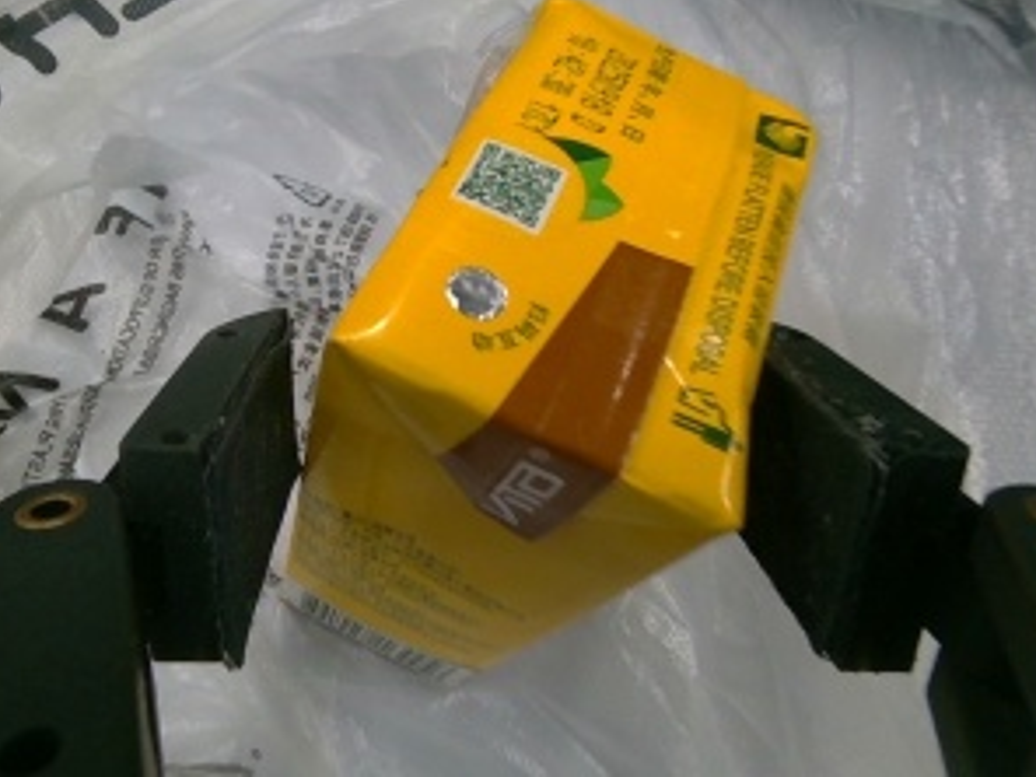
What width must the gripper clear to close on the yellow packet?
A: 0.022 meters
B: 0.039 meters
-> B
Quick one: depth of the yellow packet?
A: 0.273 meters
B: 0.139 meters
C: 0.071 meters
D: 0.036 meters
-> C
